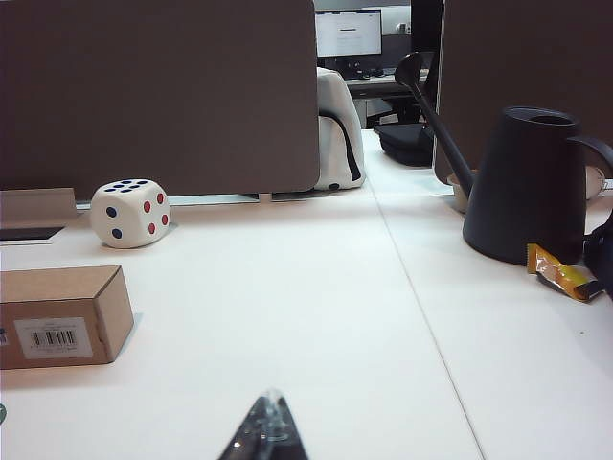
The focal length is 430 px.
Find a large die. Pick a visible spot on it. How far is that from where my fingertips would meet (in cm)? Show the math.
Where the fingertips would meet: pixel (271, 398), depth ≈ 9.6 cm
Large die: pixel (130, 208), depth ≈ 59.9 cm
Forward = object depth - fingertip depth = 59.9 - 9.6 = 50.3 cm
Right of the fingertips ≈ -24.0 cm
Down from the fingertips ≈ -6.5 cm
Total distance = sqrt(forward^2 + right^2 + down^2) = sqrt(50.3^2 + (-24.0)^2 + (-6.5)^2) = 56.1 cm
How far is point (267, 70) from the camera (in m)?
0.697
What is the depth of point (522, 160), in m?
0.509
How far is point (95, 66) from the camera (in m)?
0.693
